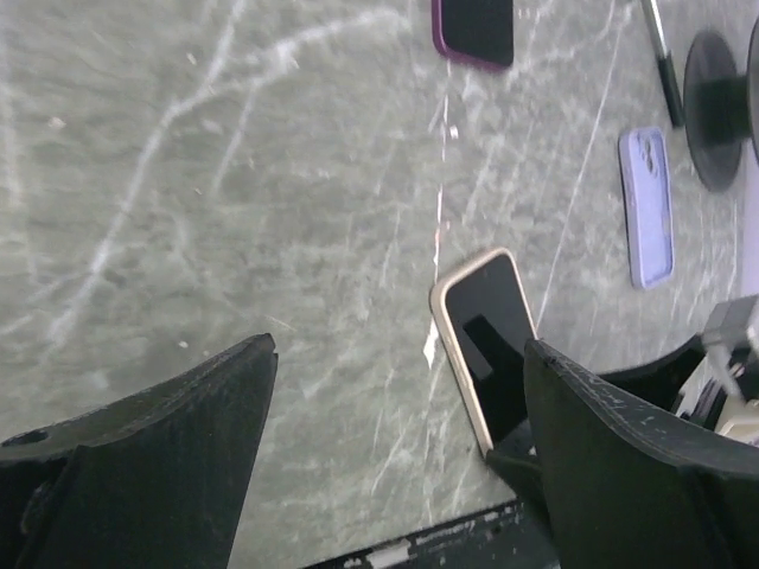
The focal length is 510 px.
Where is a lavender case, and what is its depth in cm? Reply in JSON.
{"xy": [640, 142], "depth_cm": 49.9}
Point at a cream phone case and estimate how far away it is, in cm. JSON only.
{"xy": [439, 295], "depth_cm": 31.6}
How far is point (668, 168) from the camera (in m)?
0.551
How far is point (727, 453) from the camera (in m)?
0.069
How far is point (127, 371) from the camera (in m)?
0.210
